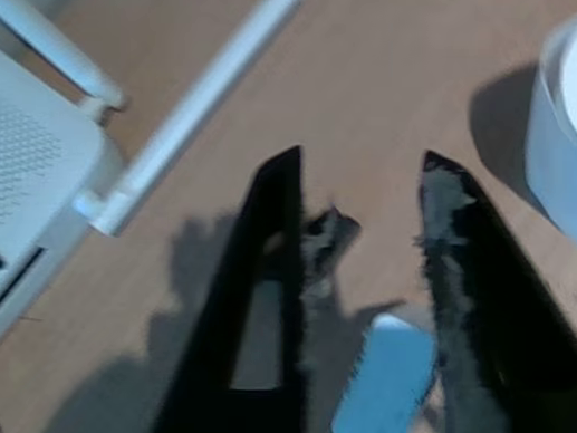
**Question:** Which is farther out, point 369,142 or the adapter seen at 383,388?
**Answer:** That would be point 369,142.

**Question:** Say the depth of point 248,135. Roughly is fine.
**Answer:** 16 in from the camera.

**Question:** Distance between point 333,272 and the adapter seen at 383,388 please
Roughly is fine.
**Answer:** About 4 in apart.

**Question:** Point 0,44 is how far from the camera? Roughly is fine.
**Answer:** It's 17 in away.

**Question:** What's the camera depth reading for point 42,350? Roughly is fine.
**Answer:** 16 in or so.

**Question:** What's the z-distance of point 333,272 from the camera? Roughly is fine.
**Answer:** 14 in or so.

